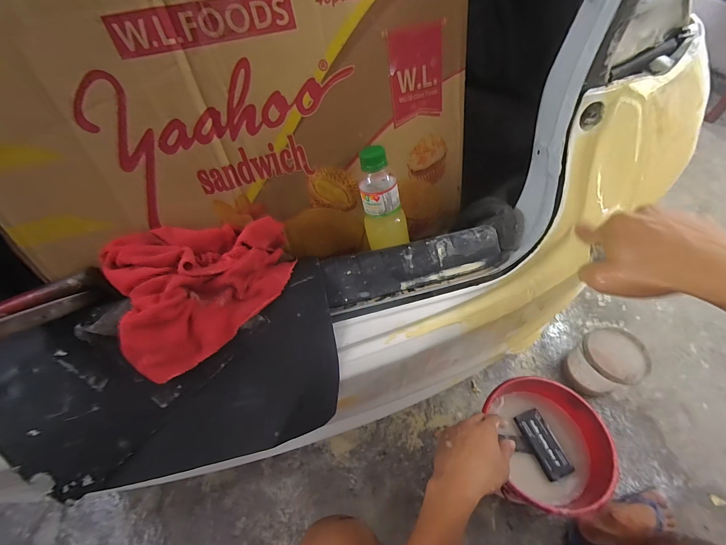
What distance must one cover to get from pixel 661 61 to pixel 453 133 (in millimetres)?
259

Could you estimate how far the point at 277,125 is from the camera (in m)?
0.336

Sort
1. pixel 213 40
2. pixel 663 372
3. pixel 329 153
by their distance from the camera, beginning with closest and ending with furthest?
pixel 213 40
pixel 329 153
pixel 663 372

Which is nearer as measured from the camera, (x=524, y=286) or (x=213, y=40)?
(x=213, y=40)

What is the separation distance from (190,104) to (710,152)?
2473mm

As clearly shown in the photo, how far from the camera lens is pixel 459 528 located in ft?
1.138

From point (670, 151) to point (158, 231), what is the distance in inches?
23.06

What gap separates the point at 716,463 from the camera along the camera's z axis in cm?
86.9

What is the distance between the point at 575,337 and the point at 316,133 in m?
1.116

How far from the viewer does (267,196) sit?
14.86 inches

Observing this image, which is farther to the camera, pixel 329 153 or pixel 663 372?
pixel 663 372

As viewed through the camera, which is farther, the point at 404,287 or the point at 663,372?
the point at 663,372

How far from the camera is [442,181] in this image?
461 millimetres

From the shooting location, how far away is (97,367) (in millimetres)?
331

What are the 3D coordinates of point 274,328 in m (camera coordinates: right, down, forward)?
(-0.091, 0.058, 0.331)

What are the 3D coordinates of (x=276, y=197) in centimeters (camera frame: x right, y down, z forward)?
(-10.4, -9.0, 38.3)

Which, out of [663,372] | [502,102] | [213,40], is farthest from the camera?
[663,372]

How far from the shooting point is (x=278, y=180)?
0.369 m

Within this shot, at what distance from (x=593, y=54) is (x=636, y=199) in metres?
0.160

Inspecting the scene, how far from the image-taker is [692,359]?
1035 mm

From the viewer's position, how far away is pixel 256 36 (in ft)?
0.959

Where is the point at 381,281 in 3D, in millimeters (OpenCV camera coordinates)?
(22, 10, 366)

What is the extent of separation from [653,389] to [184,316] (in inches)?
50.84
